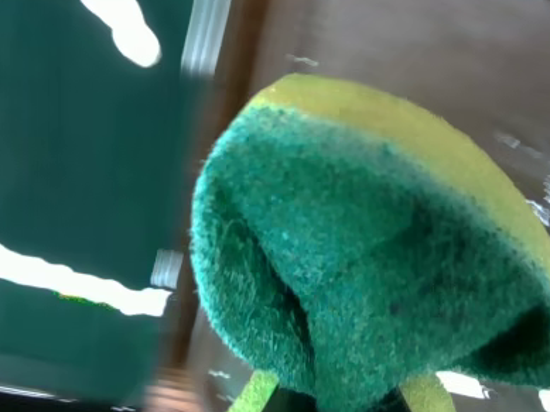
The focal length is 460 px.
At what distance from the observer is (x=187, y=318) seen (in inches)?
10.56

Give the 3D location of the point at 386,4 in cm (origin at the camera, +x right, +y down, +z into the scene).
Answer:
(5.2, -9.4, 21.0)

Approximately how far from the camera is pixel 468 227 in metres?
0.063

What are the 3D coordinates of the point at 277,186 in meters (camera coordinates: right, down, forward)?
(0.001, -0.003, 0.068)

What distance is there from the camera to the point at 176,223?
249 mm

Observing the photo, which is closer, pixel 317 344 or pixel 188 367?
pixel 317 344

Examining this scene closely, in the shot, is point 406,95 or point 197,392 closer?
point 406,95

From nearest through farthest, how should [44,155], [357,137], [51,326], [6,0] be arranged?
[357,137] → [6,0] → [44,155] → [51,326]

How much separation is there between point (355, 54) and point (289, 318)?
0.565 ft

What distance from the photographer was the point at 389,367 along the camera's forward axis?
69 millimetres

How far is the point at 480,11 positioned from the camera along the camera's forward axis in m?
0.207

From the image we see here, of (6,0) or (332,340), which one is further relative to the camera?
(6,0)

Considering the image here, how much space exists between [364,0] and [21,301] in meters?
0.238

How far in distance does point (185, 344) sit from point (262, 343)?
0.696 feet

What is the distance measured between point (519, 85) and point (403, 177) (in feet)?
0.635

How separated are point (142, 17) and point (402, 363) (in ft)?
0.661

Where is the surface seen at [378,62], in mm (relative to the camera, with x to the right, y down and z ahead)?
(50, -69, 218)

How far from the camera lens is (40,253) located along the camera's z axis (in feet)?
0.851

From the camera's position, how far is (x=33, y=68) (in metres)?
0.229

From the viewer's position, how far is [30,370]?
0.283 metres

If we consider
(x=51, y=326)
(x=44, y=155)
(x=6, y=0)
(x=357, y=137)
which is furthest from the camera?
(x=51, y=326)

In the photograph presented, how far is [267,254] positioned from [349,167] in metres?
0.021

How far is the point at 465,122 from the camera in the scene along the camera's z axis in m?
0.223
